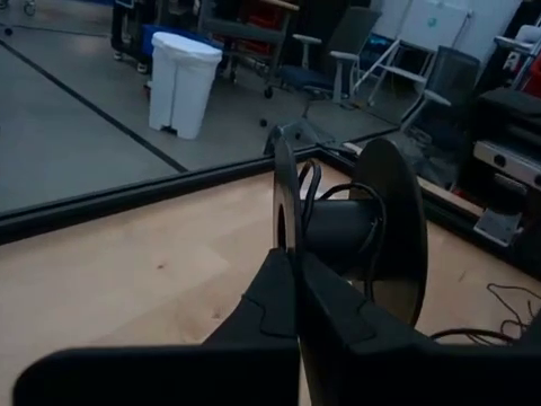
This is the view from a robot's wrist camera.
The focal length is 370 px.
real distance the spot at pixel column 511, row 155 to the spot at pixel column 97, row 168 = 2.08 m.
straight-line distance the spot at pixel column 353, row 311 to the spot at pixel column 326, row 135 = 3.25 m.
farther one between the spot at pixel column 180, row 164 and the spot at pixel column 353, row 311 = The spot at pixel column 180, row 164.
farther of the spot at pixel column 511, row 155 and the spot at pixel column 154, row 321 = The spot at pixel column 154, row 321.
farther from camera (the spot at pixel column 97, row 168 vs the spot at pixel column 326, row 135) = The spot at pixel column 326, row 135.
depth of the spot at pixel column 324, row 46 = 3.15 m.
